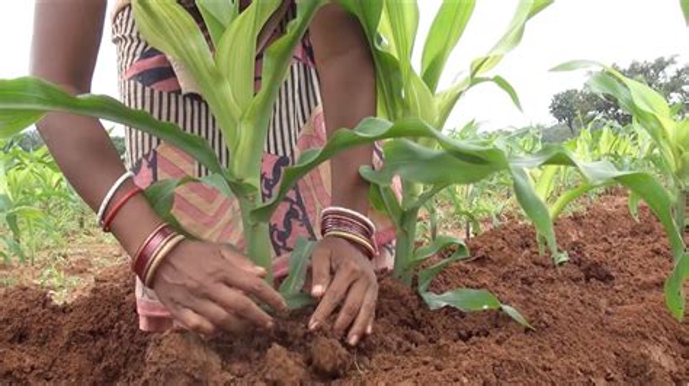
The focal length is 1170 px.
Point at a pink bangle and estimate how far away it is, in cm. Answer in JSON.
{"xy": [119, 206], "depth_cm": 127.4}
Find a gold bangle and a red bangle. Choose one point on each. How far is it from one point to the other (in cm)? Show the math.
Gold bangle: pixel (162, 257), depth ≈ 123.9 cm
Red bangle: pixel (150, 248), depth ≈ 124.5 cm
Difference across the image ≈ 1.6 cm
Depth difference = 124.5 - 123.9 = 0.6 cm
Total distance = sqrt(difference across the image^2 + depth difference^2) = sqrt(1.6^2 + 0.6^2) = 1.7 cm
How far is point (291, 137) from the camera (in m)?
1.690
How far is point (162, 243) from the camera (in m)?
1.242
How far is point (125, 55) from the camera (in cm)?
161.2
